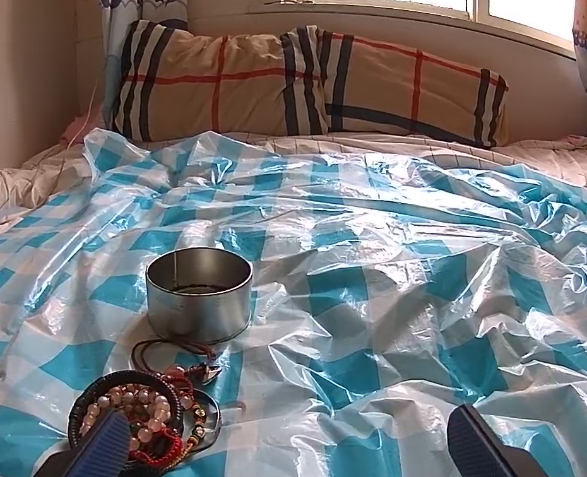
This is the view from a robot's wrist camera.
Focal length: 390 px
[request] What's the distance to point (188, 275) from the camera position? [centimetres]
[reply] 38.5 centimeters.
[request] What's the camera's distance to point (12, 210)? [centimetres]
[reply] 69.1 centimeters.
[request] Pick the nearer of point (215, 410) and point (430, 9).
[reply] Point (215, 410).
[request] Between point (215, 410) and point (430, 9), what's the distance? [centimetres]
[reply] 150.4 centimeters.
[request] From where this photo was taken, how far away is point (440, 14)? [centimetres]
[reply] 118.0 centimeters.
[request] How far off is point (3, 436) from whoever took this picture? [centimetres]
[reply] 16.4 centimeters.
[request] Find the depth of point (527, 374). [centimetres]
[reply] 24.6 centimeters.
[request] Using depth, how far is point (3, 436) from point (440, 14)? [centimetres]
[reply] 156.2 centimeters.
